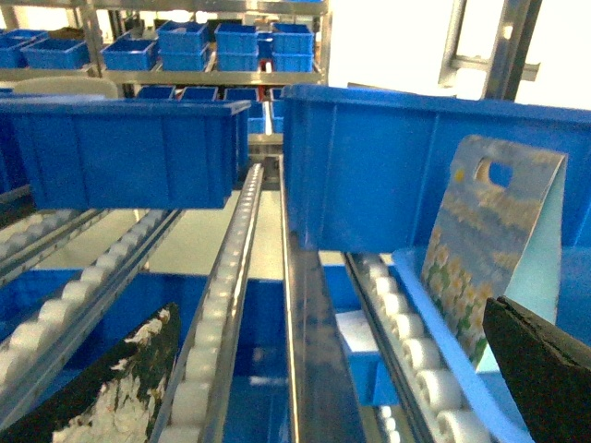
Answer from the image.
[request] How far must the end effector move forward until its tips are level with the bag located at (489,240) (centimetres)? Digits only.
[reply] 15.2
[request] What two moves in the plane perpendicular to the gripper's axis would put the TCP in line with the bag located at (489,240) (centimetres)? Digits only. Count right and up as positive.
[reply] [+12.5, -7.4]
